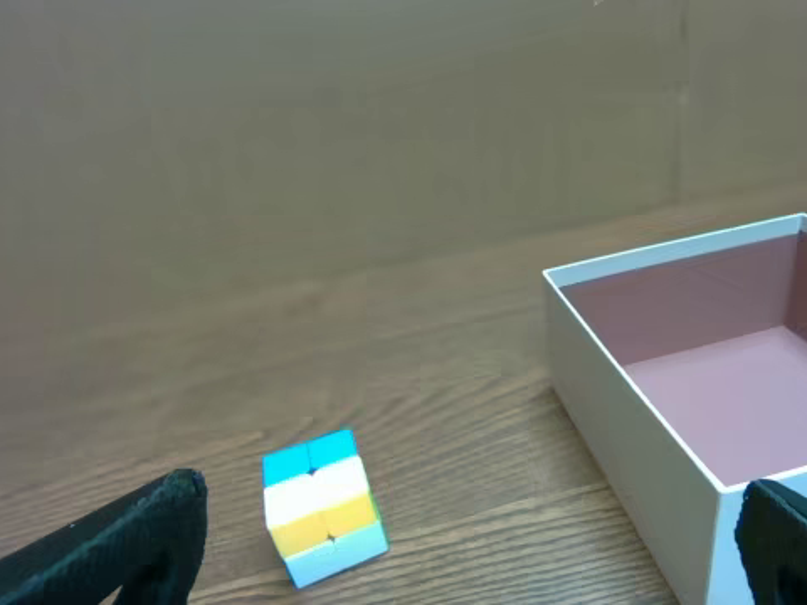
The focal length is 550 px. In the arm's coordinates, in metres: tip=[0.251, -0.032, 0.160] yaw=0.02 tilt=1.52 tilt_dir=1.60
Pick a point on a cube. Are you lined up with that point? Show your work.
Cube: at (323, 518)
Going straight down, the gripper lands: below the picture
Error right in the picture ≈ -0.088 m
Error up in the picture ≈ 0.111 m
Picture right, in the arm's axes = (cos(yaw), sin(yaw)) = (cos(0.02), sin(0.02)) = (1.000, 0.020)
Picture up, in the arm's axes = (-sin(yaw), cos(yaw)) = (-0.020, 1.000)
Move = error right · picture right + error up · picture up = -0.088 · (1.000, 0.020) + 0.111 · (-0.020, 1.000) = (-0.090, 0.109) m
Goal = tip + move = (0.251, -0.032) + (-0.090, 0.109) = (0.161, 0.077) m
Distance to move = √((-0.090)² + 0.109²) = 0.141 m
Lined up (within 0.02 m)? 0.141 ≥ 0.02, so no
